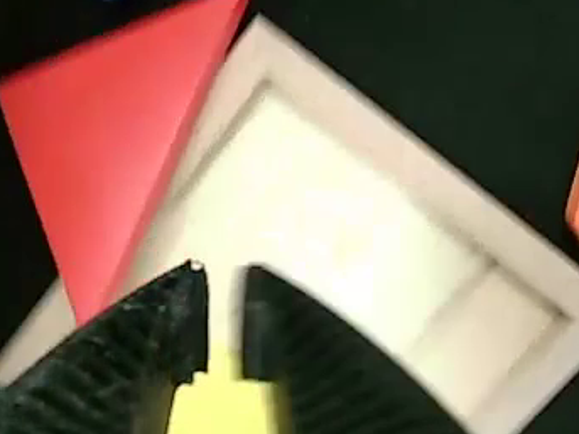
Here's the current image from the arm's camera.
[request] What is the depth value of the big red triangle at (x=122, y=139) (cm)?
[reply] 19.3 cm, roughly.
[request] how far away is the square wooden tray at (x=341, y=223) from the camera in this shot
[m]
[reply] Roughly 0.206 m.
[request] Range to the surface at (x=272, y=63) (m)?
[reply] Approximately 0.193 m.
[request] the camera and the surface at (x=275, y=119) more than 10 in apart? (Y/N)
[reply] N
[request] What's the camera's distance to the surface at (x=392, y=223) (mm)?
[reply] Its depth is about 207 mm.
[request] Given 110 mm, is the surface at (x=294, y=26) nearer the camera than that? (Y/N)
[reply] N
